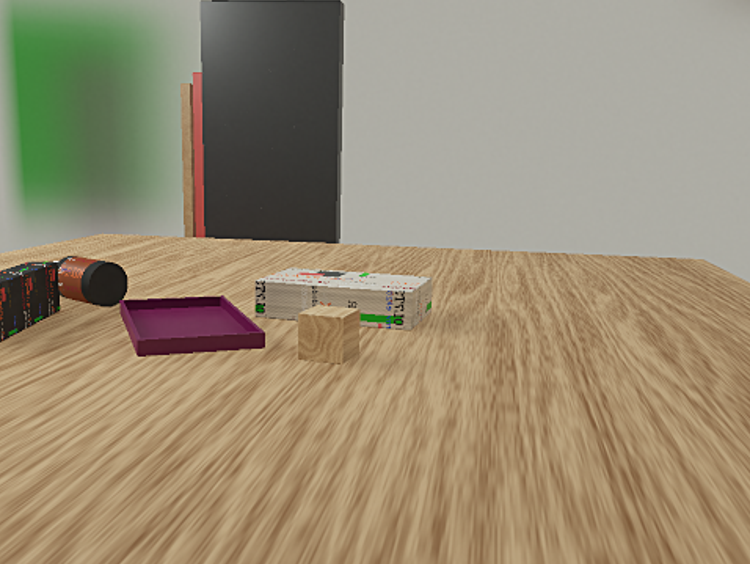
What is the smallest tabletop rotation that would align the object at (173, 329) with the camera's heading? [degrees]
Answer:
22 deg
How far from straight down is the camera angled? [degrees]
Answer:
81 deg
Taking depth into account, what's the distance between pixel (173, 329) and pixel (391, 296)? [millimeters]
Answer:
202 millimetres
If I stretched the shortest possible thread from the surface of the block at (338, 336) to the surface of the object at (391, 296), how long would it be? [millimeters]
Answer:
98 millimetres
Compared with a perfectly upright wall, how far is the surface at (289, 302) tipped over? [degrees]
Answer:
0 deg
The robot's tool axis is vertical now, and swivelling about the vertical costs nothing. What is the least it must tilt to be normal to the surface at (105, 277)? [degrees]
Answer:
90 deg
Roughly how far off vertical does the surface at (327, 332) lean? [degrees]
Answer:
0 deg
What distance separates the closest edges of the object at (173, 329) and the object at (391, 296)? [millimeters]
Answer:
21 millimetres
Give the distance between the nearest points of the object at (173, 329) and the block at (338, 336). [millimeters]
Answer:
40 millimetres
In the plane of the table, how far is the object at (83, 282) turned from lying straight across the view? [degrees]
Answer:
37 deg
